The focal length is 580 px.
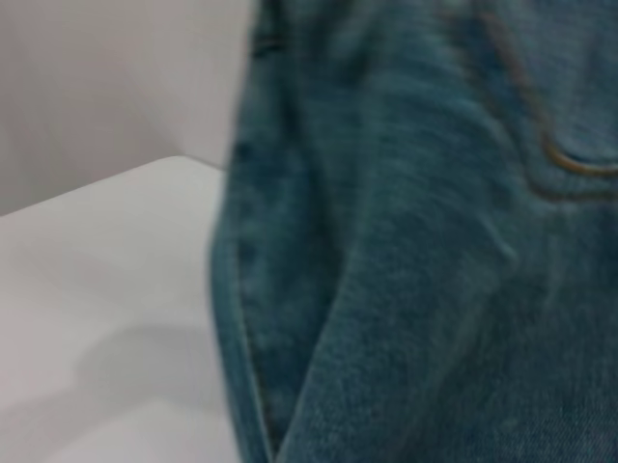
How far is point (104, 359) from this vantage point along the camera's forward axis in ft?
1.256

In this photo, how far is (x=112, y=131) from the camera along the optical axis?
0.747m

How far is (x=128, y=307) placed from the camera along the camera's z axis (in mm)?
432

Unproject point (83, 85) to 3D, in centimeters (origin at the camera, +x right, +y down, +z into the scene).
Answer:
(-28.9, -18.4, 73.5)

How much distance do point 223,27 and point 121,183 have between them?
0.227 meters

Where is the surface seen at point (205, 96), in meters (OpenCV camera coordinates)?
(-0.108, -0.133, 0.574)

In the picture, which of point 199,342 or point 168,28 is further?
point 168,28

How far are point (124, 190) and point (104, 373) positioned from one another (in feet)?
0.966

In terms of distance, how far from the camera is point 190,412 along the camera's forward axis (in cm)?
33.2

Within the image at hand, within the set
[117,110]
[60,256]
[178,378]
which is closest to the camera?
[178,378]

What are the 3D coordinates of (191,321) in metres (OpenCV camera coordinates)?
(-0.086, 0.062, 0.406)

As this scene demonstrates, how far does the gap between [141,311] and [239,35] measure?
244 mm

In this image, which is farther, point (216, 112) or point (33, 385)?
point (216, 112)

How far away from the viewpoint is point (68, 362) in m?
0.385

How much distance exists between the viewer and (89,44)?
675 millimetres

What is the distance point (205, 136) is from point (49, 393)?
1.054 ft

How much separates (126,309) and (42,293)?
0.085 meters

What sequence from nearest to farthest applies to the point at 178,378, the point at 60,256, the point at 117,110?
the point at 178,378 < the point at 60,256 < the point at 117,110

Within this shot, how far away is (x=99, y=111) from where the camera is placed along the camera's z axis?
74.2cm

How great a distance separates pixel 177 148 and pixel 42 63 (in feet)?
0.874

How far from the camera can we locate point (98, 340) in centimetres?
40.1

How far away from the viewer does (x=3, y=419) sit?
347 mm
